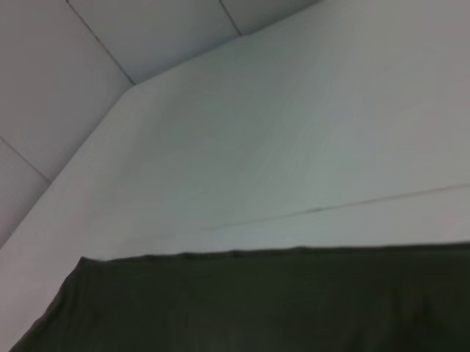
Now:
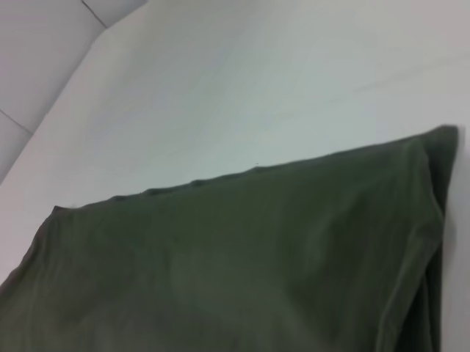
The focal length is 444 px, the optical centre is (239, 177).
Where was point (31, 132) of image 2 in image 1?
[49, 181]
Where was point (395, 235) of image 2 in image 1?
out of view
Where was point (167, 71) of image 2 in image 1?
[193, 139]
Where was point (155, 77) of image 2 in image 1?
[181, 144]
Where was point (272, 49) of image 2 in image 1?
[303, 135]
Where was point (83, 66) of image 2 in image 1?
[108, 119]
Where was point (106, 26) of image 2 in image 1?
[134, 82]
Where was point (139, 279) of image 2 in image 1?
out of view
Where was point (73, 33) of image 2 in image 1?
[101, 86]
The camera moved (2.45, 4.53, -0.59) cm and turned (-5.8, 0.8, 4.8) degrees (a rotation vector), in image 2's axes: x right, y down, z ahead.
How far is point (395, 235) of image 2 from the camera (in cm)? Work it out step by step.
In image 1: out of view, so can't triangulate
Depth by eye ≈ 29.0 cm
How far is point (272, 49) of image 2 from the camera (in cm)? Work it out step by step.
In image 1: (303, 135)
Lens distortion: small
Without the rotation = (303, 135) rotated by (5.8, -0.8, -4.8) degrees = (292, 84)
Disparity in y = 84 - 49 = 35 px
Pixels from centre = 84 - 177 = -93 px
Depth = (focal length * move down - pixels from centre * move ahead) / disparity = (444 * 4.53 - (-93) * (-0.59)) / 35 = (2011.32 - 54.87) / 35 = 1956.45 / 35 = 55.9 cm
